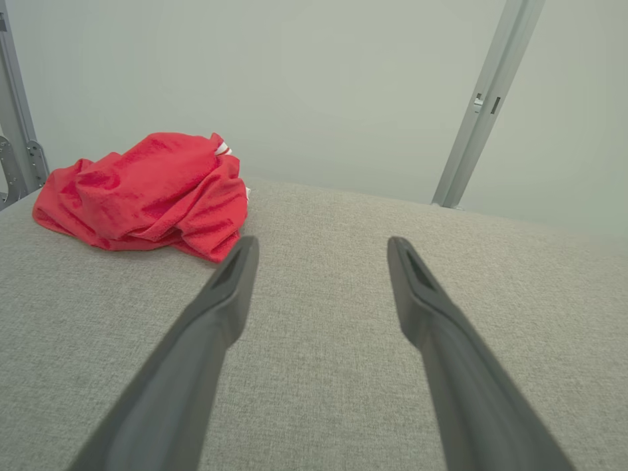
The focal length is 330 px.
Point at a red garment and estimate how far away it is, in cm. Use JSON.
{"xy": [146, 194], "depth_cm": 26.4}
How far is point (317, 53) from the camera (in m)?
0.64
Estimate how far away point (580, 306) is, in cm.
30.8
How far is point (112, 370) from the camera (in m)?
0.20
